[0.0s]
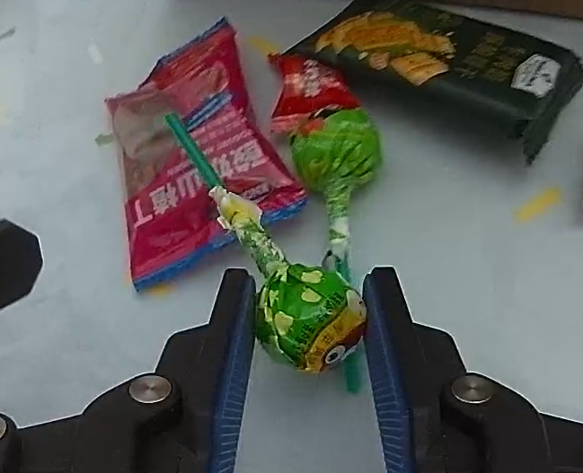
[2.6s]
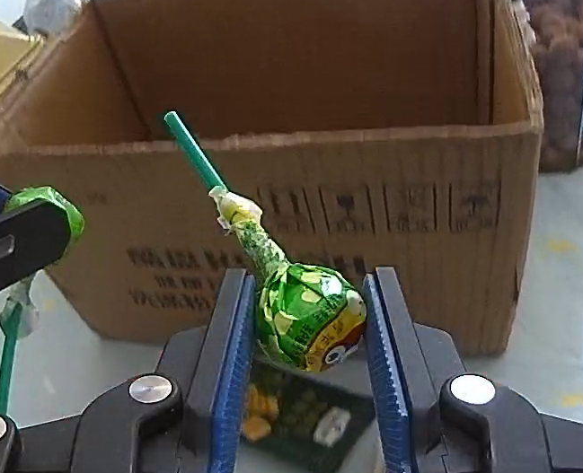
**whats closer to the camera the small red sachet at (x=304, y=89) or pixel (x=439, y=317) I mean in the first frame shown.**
Pixel (x=439, y=317)

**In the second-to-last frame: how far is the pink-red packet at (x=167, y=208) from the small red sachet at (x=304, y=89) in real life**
5.4 cm

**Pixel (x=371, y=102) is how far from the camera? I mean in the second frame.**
32.0 cm

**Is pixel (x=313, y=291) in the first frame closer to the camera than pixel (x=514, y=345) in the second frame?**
Yes

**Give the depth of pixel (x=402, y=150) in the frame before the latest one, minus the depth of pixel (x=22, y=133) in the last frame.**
-8.4 cm

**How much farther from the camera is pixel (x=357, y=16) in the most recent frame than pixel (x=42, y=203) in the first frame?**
9.4 cm

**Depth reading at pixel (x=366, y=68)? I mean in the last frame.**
30.2 cm

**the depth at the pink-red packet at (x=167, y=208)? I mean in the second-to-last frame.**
15.6 cm

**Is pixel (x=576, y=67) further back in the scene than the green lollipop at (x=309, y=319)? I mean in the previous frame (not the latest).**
Yes

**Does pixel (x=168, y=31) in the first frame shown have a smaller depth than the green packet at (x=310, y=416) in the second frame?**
Yes

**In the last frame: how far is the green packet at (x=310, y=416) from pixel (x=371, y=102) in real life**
18.2 cm

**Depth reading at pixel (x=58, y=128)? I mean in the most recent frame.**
27.5 cm

